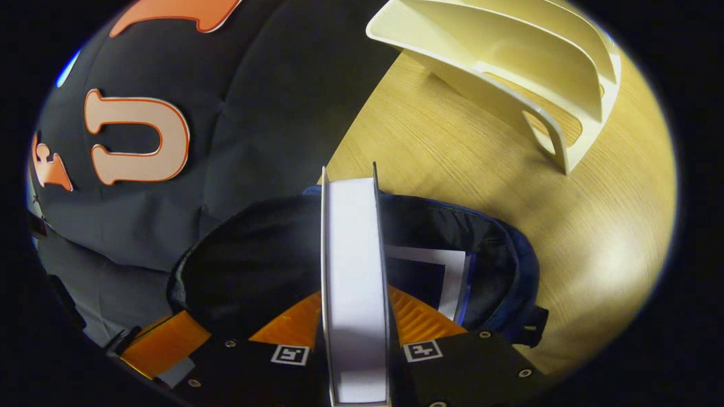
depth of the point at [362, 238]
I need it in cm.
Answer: About 13.3 centimeters.
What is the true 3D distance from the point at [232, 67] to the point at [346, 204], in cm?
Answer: About 37.5 centimeters.
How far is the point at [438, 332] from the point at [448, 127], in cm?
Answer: About 30.1 centimeters.
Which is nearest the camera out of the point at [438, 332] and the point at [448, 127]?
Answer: The point at [438, 332].
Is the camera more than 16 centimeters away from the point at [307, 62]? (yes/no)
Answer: Yes.
